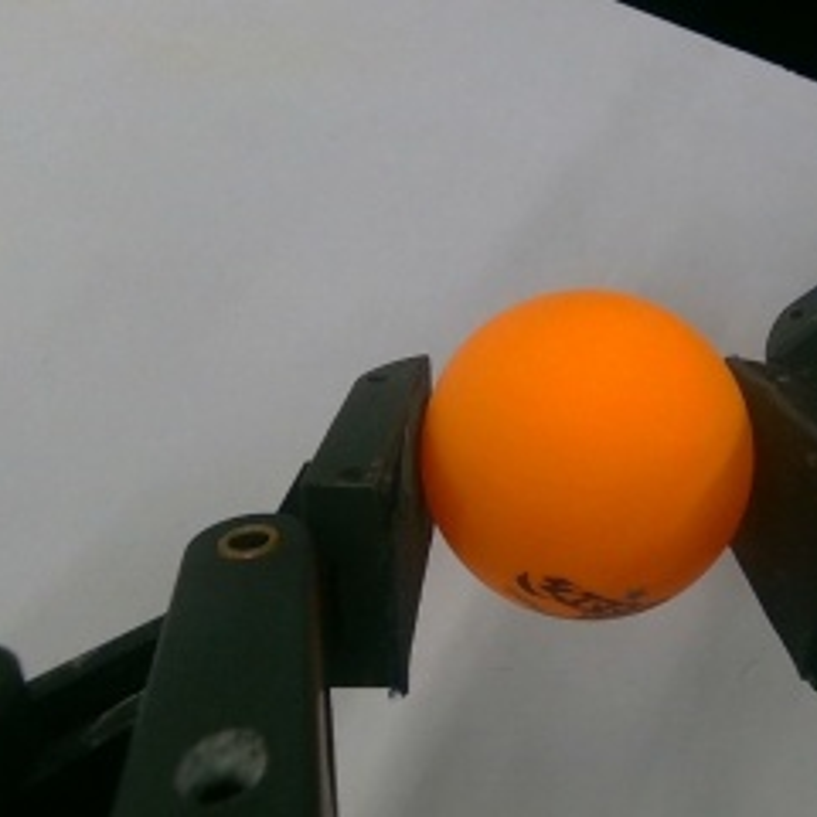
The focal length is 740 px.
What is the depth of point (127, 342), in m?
0.187
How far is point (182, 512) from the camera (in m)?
0.165
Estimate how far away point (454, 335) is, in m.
0.206
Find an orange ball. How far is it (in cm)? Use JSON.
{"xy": [587, 474], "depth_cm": 6.8}
